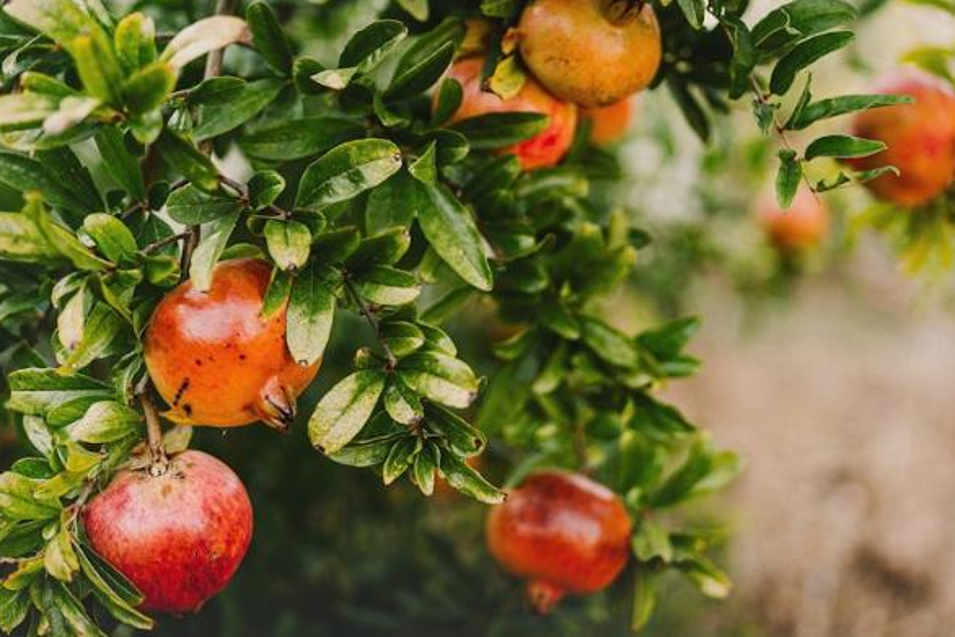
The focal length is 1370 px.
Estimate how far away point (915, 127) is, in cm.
90.6
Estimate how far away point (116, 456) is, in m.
0.676
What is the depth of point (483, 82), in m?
0.749
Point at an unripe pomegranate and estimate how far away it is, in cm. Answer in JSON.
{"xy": [224, 352], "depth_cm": 65.0}
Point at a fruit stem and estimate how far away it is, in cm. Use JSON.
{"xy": [154, 435], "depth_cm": 67.9}
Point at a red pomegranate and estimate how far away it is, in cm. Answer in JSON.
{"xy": [173, 530], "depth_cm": 66.2}
